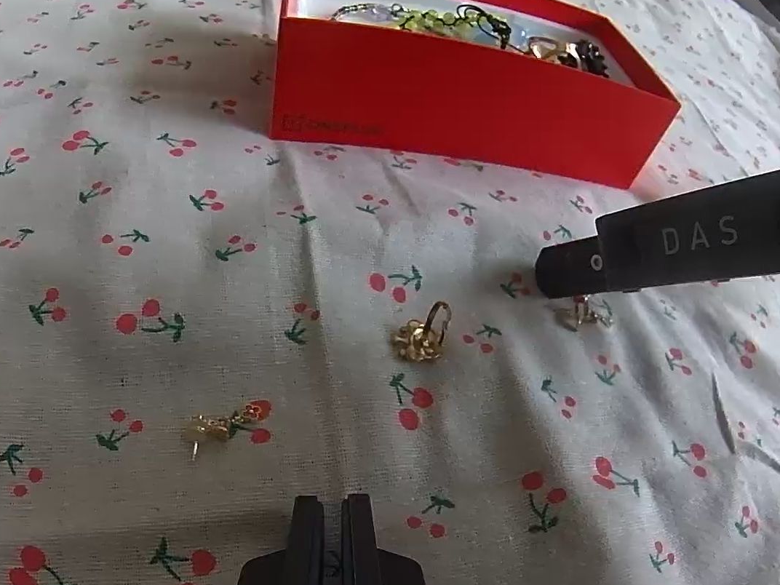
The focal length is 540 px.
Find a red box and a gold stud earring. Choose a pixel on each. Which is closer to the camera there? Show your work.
Red box: at (348, 82), depth ≈ 18.7 cm
Gold stud earring: at (418, 342), depth ≈ 15.8 cm
Comparison: 15.8 < 18.7
Closer: gold stud earring
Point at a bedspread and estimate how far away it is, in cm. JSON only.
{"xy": [38, 240], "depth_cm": 15.1}
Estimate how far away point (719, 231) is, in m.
0.089
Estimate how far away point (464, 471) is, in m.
0.137
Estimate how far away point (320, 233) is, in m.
0.173
